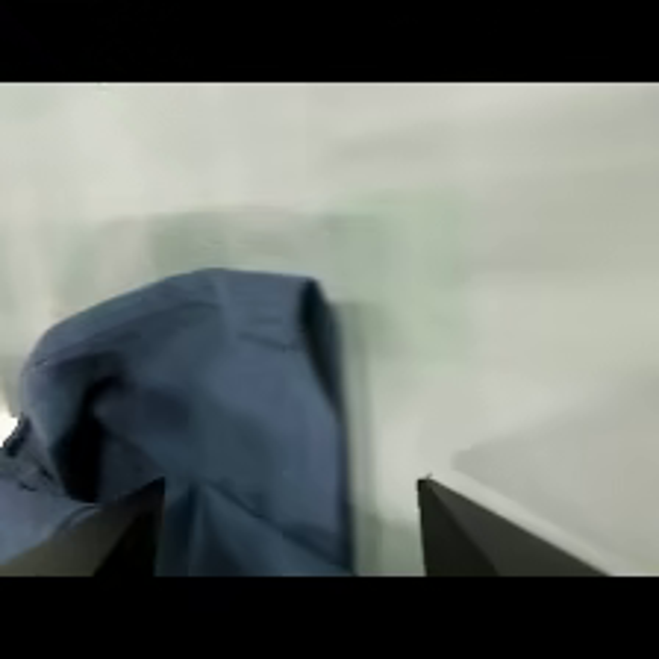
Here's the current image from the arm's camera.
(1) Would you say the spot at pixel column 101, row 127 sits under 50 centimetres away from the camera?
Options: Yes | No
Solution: Yes
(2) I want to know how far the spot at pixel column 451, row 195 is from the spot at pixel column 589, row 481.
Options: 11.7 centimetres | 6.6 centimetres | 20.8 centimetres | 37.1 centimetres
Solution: 6.6 centimetres
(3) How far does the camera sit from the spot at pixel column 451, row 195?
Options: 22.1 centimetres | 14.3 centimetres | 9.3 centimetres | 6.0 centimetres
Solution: 14.3 centimetres
